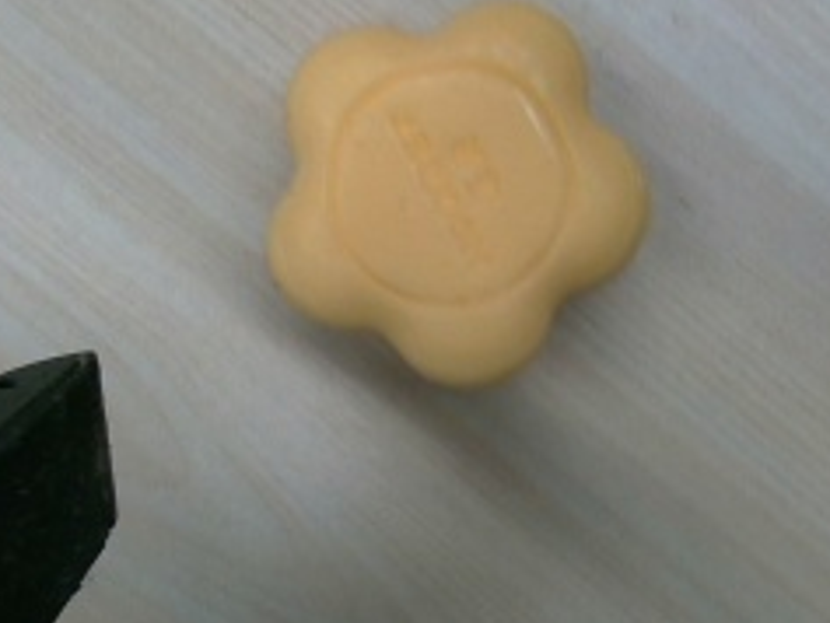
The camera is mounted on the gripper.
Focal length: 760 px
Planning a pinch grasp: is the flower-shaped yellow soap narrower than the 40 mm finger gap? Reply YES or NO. NO
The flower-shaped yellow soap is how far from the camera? about 126 mm
